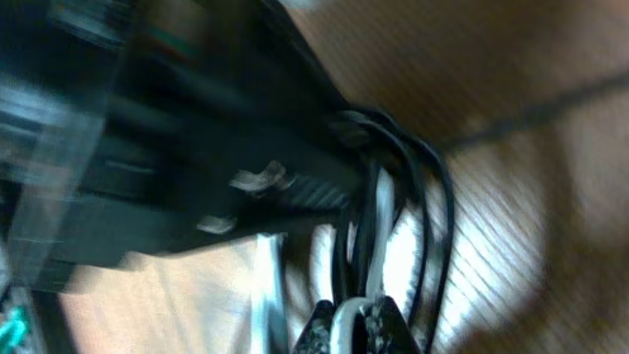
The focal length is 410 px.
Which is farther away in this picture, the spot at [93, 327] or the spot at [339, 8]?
The spot at [93, 327].

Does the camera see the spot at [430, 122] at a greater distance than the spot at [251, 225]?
Yes.

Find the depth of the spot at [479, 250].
5.6 in.

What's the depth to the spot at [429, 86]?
6.2 in.

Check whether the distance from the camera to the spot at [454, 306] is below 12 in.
Yes.

